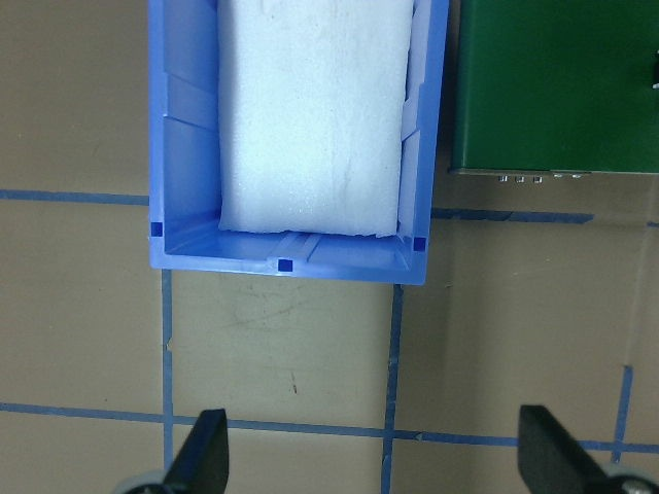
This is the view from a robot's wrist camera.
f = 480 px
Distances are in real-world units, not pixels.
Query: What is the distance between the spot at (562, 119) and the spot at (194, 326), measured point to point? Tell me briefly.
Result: Just about 39.7 cm.
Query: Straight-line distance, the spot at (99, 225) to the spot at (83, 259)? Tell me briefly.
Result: Somewhere around 4.1 cm.
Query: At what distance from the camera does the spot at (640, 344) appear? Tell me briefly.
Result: Close to 48.3 cm.
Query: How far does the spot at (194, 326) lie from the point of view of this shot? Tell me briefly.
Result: Looks like 50.3 cm.
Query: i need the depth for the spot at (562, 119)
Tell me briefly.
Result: Estimated at 38.2 cm.
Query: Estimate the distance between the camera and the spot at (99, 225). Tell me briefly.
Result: Approximately 49.0 cm.
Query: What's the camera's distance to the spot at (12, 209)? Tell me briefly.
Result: Estimated at 49.3 cm.
